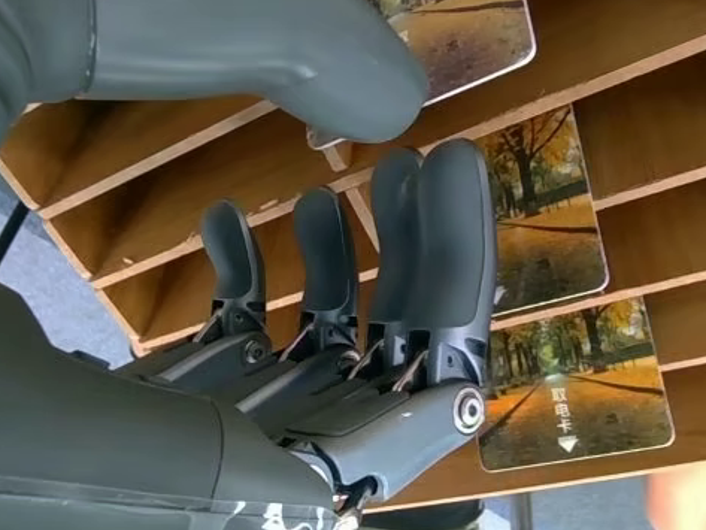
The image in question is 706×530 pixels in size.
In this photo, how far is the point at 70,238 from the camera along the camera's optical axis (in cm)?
21.0

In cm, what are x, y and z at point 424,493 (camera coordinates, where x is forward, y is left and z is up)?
(21.2, -2.4, -7.7)

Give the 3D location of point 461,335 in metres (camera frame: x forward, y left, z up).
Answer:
(0.132, -0.023, -0.015)

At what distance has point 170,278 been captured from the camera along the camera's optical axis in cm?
23.8

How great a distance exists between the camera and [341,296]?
0.545ft

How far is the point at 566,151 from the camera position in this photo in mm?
155

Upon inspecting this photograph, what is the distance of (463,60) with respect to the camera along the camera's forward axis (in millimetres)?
131

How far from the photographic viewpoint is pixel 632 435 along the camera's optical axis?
163 millimetres

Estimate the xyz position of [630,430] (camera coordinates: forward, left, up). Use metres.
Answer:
(0.163, -0.074, -0.044)

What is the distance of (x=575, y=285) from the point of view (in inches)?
5.69

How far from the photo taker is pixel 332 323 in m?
0.164

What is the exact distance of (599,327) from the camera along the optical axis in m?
0.173
